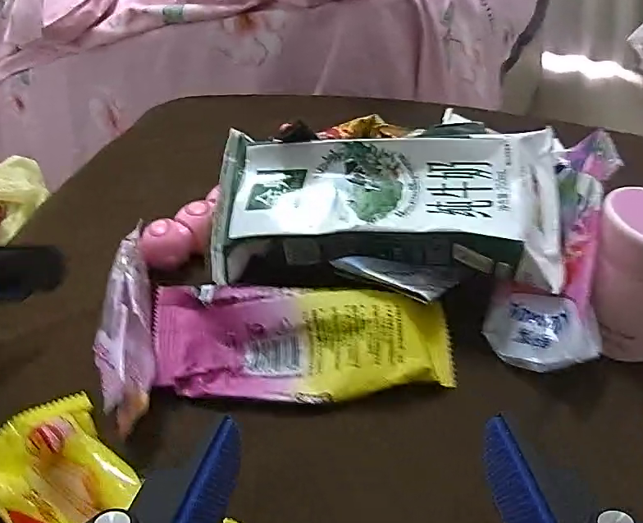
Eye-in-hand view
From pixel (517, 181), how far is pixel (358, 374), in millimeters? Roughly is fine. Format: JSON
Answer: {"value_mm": 107}
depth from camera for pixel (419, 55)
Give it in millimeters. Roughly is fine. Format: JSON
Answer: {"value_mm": 516}
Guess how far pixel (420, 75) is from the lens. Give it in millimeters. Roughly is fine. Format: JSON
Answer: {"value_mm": 526}
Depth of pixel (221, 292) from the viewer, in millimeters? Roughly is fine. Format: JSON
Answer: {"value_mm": 231}
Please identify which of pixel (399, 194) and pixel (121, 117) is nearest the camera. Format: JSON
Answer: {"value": "pixel (399, 194)"}
